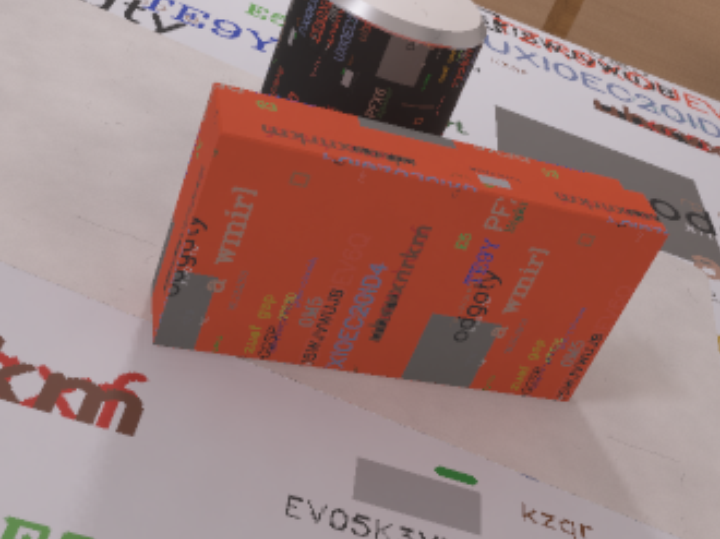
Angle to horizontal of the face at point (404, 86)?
about 90 degrees
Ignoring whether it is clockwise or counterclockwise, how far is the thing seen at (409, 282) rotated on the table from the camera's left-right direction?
about 10 degrees
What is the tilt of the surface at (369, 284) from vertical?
about 0 degrees
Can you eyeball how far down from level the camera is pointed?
about 33 degrees
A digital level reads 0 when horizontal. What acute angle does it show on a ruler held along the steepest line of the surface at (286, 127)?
about 0 degrees
